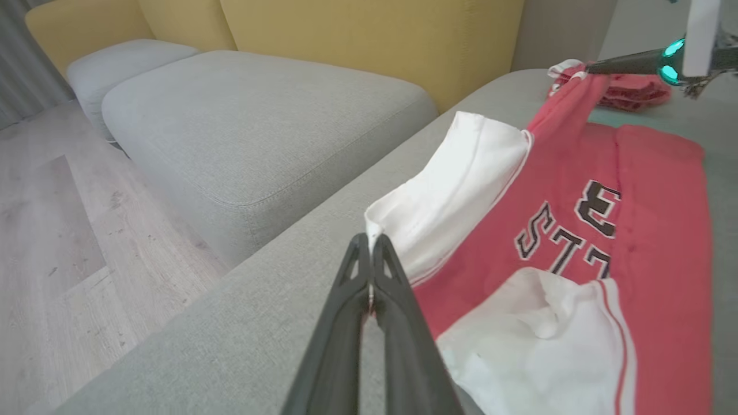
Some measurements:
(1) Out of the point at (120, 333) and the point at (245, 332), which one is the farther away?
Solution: The point at (120, 333)
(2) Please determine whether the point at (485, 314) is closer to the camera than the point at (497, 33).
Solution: Yes
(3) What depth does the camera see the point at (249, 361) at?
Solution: Approx. 0.213 metres
